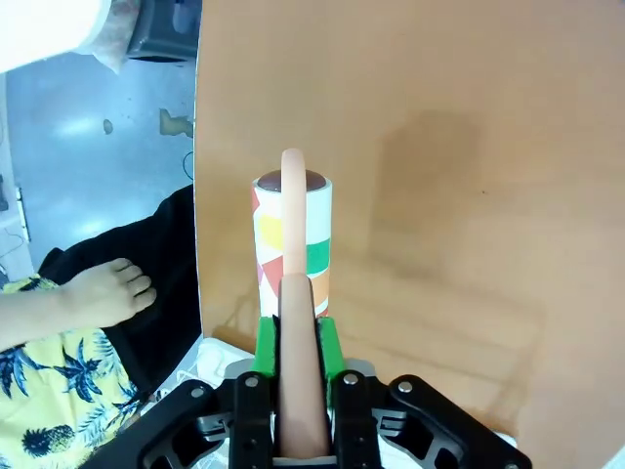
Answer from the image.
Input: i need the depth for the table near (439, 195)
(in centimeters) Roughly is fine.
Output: 27 cm
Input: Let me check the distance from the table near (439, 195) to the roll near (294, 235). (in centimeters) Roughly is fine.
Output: 15 cm
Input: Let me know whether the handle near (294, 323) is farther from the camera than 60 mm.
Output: Yes
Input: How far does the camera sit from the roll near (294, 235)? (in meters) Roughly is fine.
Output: 0.17 m
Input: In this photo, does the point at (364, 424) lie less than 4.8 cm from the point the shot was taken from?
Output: No
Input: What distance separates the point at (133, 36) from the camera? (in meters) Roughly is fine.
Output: 0.75 m
